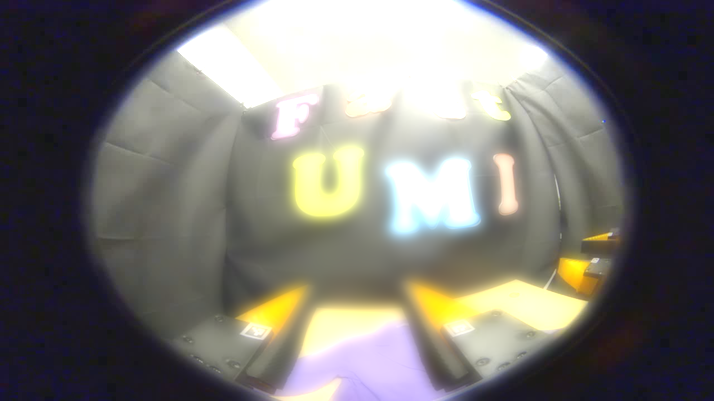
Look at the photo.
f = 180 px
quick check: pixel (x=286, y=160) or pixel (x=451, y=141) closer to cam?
pixel (x=451, y=141)
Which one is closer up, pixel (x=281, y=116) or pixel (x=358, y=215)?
pixel (x=358, y=215)
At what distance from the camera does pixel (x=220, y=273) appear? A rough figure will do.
31in
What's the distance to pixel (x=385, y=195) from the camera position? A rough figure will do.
29in
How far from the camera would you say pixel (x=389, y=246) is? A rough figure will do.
28in
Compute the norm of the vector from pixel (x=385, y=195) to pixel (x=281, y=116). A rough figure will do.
37in
